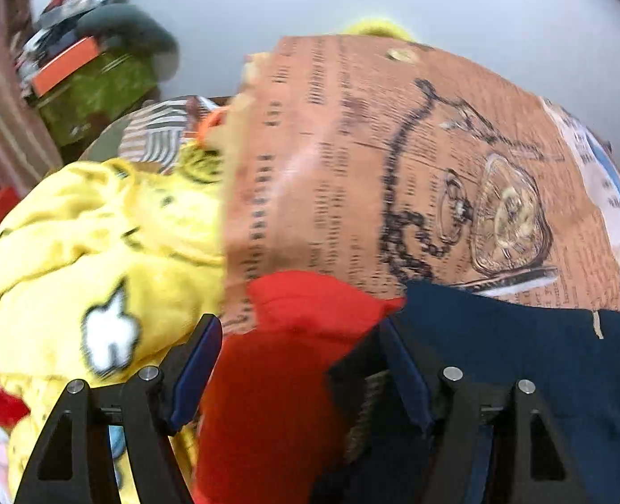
What's the camera depth reading for the spot at pixel (260, 27), in millimeters? Roughly is fine. Just the number.
715
Going by depth from the camera, is the spot at pixel (185, 67) the nearer one relative to the spot at pixel (483, 138)?
No
quick q: the spot at pixel (326, 25) farther from cam than the spot at pixel (225, 224)?
Yes
Need depth of the spot at pixel (228, 249) from the camera. Give it in millimeters. Roughly is fine. Just the number.
180
Tell me the distance from the viewpoint to the spot at pixel (421, 48). Give it in millimeters. Roughly is fine. Just the number.
215
